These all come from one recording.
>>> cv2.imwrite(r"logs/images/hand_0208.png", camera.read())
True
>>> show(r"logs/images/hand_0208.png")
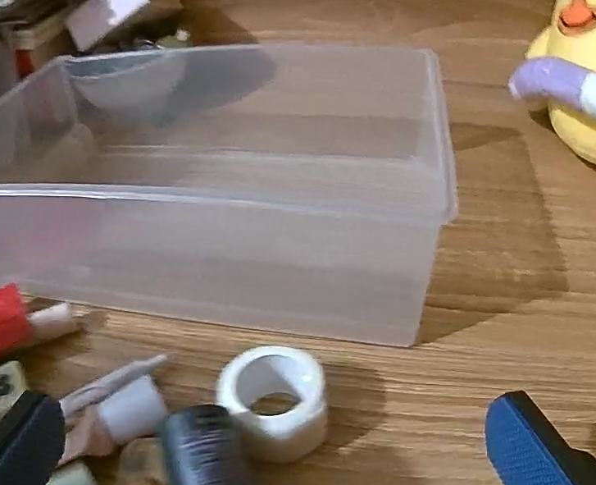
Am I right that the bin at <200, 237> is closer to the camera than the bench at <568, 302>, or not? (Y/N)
Y

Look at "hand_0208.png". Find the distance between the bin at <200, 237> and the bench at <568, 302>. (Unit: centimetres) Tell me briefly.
roughly 17.3 cm

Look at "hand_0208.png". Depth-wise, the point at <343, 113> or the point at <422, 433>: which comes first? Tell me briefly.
Should be the point at <422, 433>.

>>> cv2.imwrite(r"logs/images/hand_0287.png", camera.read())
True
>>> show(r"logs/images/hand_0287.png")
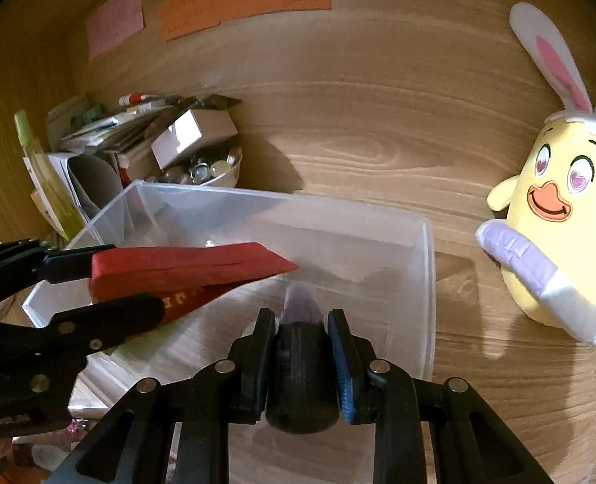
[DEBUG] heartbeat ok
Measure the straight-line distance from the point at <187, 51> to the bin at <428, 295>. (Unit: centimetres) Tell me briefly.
Best guess: 33.9 cm.

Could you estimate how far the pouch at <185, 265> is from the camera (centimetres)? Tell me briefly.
Estimated at 13.4 cm.

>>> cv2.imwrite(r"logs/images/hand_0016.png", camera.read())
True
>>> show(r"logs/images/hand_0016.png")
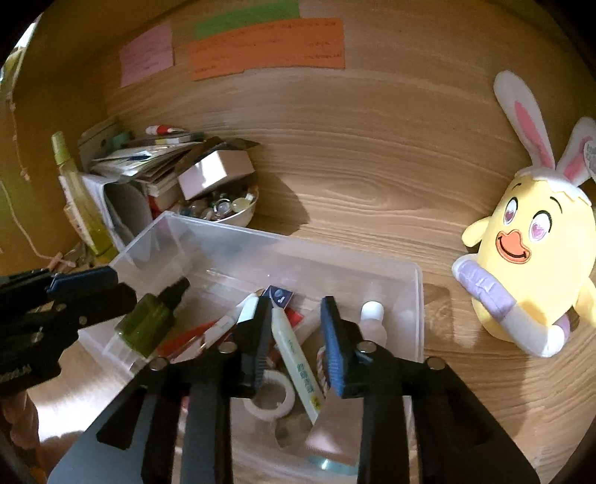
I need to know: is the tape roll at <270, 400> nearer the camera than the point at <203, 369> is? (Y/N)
N

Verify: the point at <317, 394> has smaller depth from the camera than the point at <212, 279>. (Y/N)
Y

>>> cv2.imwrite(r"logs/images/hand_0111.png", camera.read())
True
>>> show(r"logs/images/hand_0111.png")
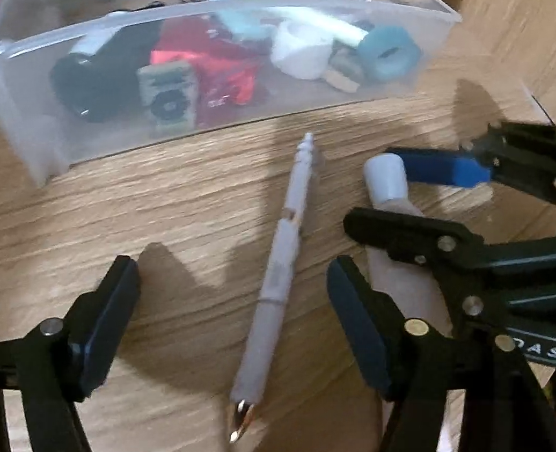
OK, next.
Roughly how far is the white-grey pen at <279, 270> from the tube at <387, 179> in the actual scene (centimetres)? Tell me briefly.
roughly 6.6 cm

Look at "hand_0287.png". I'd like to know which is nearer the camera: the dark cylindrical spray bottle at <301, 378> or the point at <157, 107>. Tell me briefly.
The dark cylindrical spray bottle at <301, 378>.

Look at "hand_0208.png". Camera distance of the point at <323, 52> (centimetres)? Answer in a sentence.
It's 28.6 cm away.

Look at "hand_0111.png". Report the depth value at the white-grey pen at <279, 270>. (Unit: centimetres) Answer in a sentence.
The depth is 12.6 cm.

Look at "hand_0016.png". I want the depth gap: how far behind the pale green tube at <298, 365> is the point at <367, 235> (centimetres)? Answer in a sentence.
It's 16.0 cm deeper.

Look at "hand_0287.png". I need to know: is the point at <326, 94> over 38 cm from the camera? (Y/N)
N

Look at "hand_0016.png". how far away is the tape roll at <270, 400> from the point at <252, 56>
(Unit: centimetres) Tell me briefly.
~34.2 cm

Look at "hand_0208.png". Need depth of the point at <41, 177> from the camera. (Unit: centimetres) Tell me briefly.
About 30.4 cm from the camera.

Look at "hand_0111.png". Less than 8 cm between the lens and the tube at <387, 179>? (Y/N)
N

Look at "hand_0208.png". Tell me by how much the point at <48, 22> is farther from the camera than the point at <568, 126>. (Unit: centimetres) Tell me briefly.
Approximately 5.9 cm.

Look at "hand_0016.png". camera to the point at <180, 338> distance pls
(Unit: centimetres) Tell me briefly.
16.6 cm, roughly.

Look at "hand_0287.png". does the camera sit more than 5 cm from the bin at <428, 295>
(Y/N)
Y

